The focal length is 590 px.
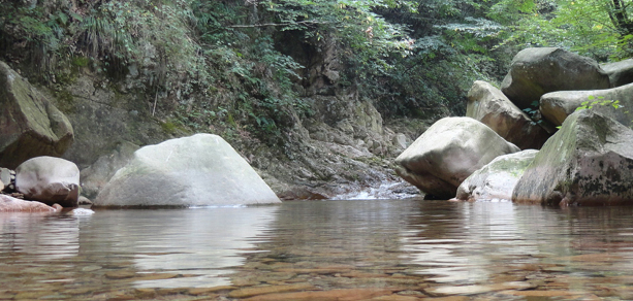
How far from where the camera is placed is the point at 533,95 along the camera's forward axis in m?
11.5

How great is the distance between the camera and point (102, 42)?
11.0 metres

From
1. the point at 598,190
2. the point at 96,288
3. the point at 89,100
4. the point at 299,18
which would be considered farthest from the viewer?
the point at 299,18

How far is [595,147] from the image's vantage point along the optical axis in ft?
19.7

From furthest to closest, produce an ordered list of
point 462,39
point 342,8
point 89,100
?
1. point 462,39
2. point 342,8
3. point 89,100

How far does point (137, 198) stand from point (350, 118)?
383 inches

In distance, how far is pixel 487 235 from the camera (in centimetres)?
291

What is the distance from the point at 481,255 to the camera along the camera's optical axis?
6.89ft

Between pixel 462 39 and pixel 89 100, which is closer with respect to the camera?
pixel 89 100

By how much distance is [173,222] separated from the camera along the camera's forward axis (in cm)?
456

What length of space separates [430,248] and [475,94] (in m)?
10.5

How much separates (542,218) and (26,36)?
9.00 m

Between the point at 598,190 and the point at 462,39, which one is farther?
the point at 462,39

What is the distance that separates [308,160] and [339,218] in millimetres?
8474

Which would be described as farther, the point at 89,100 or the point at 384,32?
the point at 384,32

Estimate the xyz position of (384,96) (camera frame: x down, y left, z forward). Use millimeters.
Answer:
(-1710, -2152, 18528)

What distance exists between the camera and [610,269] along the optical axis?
5.47 ft

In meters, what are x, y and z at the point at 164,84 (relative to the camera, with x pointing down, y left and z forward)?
(-1.32, 2.97, 11.74)

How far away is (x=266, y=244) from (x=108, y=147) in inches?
310

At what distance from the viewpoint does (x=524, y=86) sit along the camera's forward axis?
11.4m

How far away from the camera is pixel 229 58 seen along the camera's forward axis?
42.8ft

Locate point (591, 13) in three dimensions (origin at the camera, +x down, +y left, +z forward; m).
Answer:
(-3.07, -6.18, 12.96)

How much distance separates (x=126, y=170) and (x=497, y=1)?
51.3 feet
